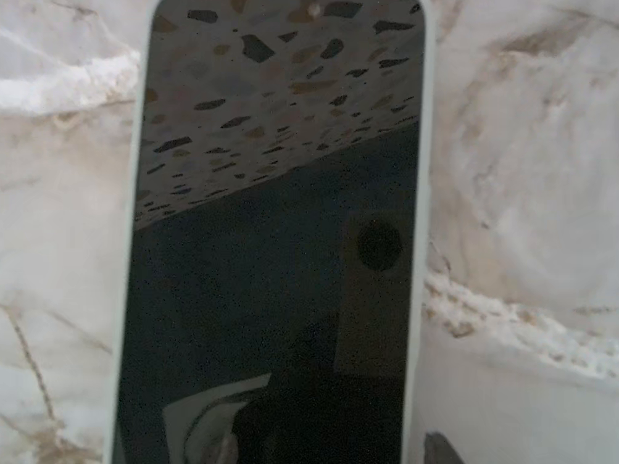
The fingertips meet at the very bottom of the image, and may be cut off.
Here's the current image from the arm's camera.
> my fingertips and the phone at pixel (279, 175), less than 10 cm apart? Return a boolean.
True
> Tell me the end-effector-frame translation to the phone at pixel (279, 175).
Left by 1.1 cm, up by 5.1 cm, forward by 3.4 cm
